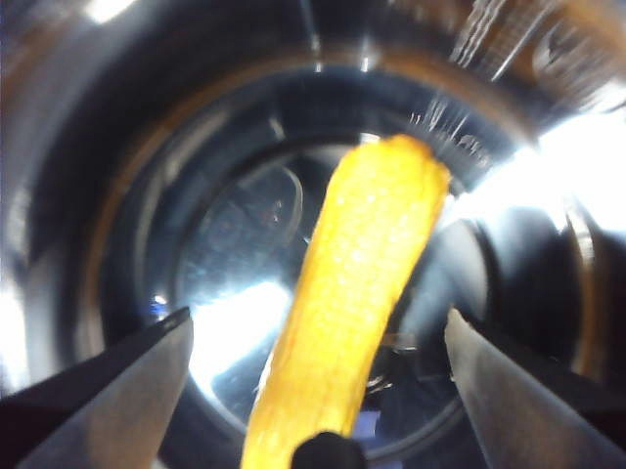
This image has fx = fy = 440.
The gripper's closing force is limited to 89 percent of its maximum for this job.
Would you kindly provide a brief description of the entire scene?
A long, yellow-orange object resembling an ear of corn lies inside a shiny, round, dark container. Bright reflections appear on the container's surface, and dark gripper fingers are visible at the lower left and lower right.
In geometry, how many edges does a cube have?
Twelve edges
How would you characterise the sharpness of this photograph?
Soft and somewhat blurry
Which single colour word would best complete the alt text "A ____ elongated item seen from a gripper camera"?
Yellow
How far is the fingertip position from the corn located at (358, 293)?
0.014 m
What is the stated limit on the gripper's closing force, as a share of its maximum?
89 percent
